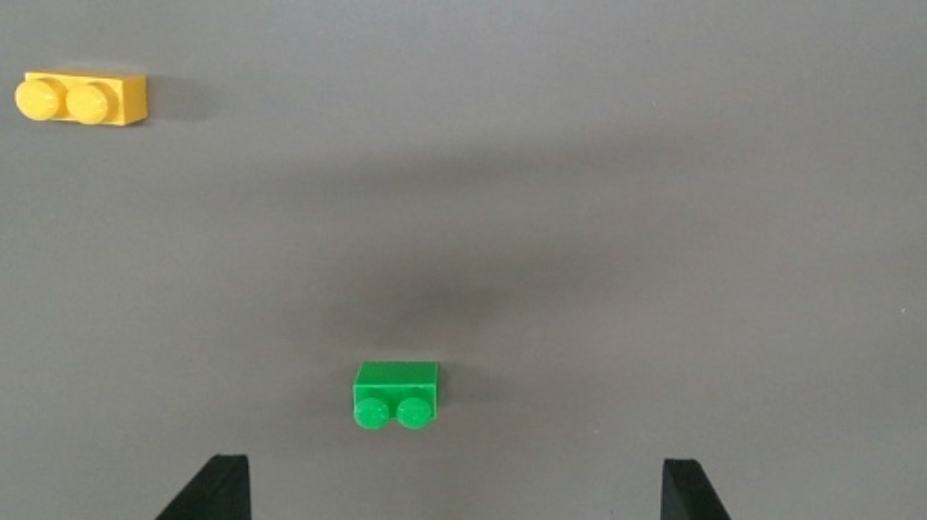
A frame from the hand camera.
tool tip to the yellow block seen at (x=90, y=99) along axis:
12 inches
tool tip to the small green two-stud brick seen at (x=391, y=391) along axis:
15 inches
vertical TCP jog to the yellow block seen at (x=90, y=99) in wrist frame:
up 4 inches
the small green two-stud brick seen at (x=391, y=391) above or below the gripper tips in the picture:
above
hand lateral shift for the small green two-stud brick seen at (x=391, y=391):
left 3 inches
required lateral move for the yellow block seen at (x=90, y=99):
left
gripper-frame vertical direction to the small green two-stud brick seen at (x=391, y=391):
down
